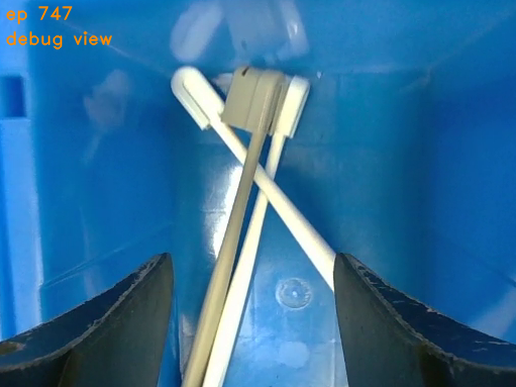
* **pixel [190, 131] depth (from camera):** 221 mm
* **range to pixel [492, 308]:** 136 mm
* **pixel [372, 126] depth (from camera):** 209 mm
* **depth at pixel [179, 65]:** 192 mm
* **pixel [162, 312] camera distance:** 127 mm
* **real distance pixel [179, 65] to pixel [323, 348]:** 156 mm
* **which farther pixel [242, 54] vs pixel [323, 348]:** pixel [323, 348]
